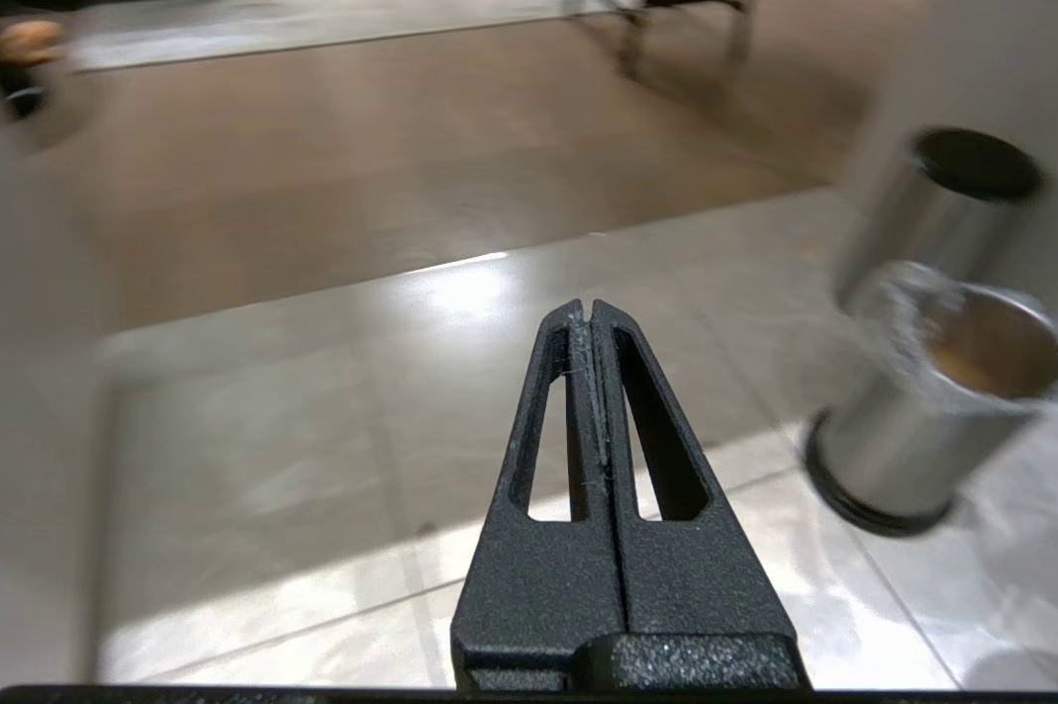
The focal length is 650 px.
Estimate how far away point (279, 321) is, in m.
1.18
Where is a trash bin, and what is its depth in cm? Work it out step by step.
Location: (969, 176)
Opposite edges: (881, 199), (980, 259)
Size in pixels = √((980 - 881)² + (259 - 199)²) = 116 px
True size ≈ 18.3 cm
Depth = focal length × true size / size in pixels = 650 × 18.3 / 116 = 102.5 cm
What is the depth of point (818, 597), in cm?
88.3
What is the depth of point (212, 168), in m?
1.51
